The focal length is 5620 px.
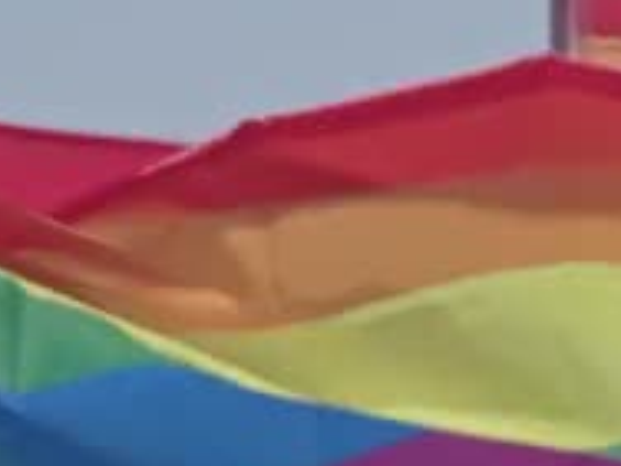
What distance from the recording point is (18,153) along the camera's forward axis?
33.4ft

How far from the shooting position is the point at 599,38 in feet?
43.2

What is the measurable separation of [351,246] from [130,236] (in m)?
0.41

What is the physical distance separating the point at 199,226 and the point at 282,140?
0.29 m

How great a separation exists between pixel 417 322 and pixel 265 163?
423 millimetres

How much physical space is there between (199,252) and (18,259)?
0.43m

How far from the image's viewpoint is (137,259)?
931 cm

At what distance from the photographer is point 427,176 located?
32.1ft

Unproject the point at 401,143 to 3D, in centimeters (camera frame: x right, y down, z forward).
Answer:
(16, -15, 977)

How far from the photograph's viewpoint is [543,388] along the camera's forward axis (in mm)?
9312

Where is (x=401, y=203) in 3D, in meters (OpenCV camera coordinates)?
(0.16, -0.05, 9.72)

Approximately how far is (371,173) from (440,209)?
14 centimetres

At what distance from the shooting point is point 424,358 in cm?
934

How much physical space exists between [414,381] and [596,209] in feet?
2.14

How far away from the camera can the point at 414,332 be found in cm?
937

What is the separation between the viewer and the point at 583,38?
13132 mm

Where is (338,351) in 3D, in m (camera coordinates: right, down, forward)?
(0.05, 0.20, 9.30)

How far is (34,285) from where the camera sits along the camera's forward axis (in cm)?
910
